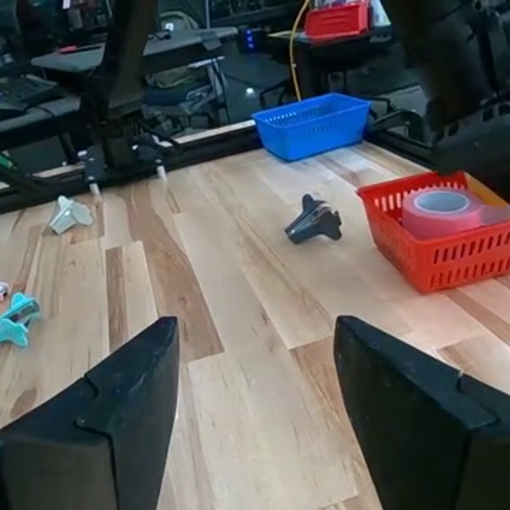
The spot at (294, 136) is 3.4 cm above the tabletop.
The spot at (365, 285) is 0.0 cm above the tabletop.
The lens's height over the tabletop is 23.9 cm.
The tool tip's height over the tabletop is 16.6 cm.
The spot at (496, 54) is 16.6 cm above the tabletop.
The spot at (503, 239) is 4.4 cm above the tabletop.
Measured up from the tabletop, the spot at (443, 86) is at 14.9 cm.
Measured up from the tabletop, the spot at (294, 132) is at 3.9 cm.
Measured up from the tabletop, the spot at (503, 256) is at 2.6 cm.
